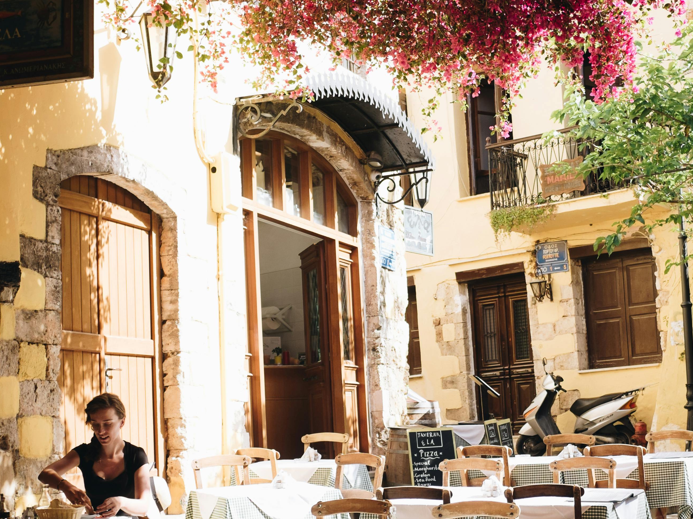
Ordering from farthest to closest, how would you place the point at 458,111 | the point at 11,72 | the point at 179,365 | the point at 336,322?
the point at 458,111
the point at 336,322
the point at 179,365
the point at 11,72

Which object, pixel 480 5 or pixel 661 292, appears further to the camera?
pixel 661 292

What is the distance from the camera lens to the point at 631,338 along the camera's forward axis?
14734mm

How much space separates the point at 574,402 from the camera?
46.8ft

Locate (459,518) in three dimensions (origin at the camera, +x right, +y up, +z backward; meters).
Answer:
(0.63, -1.44, -5.19)

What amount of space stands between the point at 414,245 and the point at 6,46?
24.4 ft

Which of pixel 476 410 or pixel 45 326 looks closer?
pixel 45 326

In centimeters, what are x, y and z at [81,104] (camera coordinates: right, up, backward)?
(-188, 110, -688)

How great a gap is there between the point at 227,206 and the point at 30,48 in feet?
13.3

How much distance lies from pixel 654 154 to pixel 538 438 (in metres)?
4.79

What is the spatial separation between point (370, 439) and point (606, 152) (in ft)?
13.8

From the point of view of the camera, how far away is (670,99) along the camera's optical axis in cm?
978

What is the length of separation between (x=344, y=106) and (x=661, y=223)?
12.2ft

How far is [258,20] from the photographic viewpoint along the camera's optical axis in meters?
6.24

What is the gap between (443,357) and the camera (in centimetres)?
1643

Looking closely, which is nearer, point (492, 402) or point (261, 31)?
point (261, 31)

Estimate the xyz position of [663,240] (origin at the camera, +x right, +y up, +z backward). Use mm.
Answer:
(4744, 291, -13930)

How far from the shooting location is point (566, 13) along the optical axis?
5435 mm

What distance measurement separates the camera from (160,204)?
7681mm

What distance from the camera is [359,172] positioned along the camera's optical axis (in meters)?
10.7

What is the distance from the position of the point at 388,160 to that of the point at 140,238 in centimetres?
408

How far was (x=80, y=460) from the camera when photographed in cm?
523

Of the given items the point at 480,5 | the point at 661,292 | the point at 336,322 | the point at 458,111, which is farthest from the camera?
the point at 458,111
